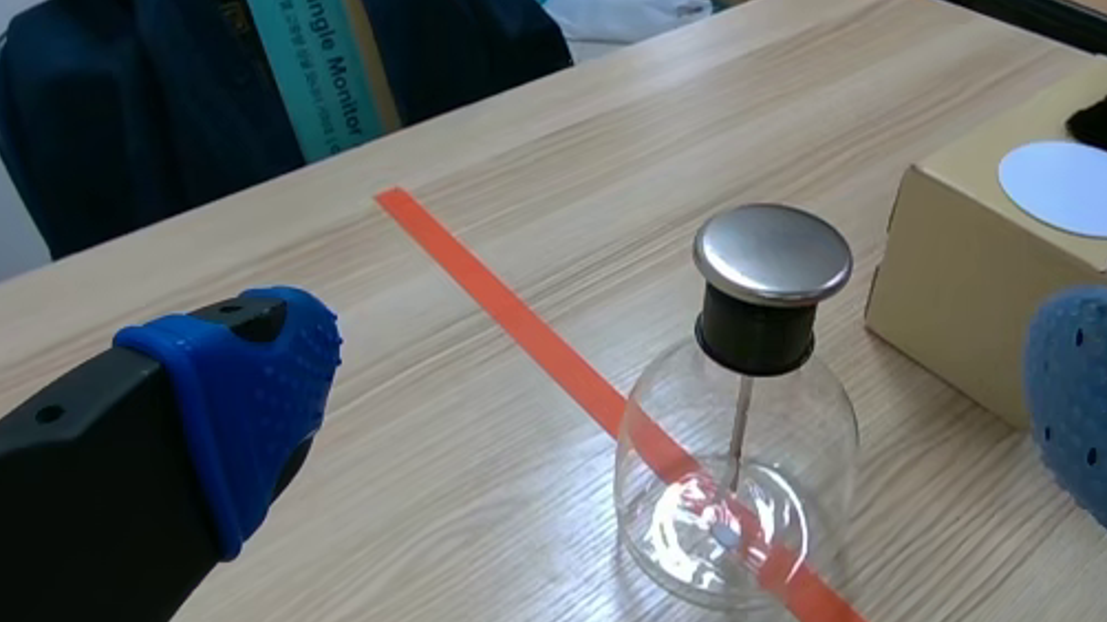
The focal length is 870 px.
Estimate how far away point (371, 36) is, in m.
0.636
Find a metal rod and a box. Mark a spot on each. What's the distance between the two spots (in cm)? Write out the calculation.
Metal rod: pixel (746, 387), depth ≈ 28.9 cm
Box: pixel (289, 1), depth ≈ 59.4 cm
Difference across the image ≈ 35.3 cm
Depth difference = 59.4 − 28.9 = 30.5 cm
Distance = √(difference across the image² + depth difference²) = √(35.3² + 30.5²) = 46.7 cm
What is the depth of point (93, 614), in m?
0.075
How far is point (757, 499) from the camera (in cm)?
30.7
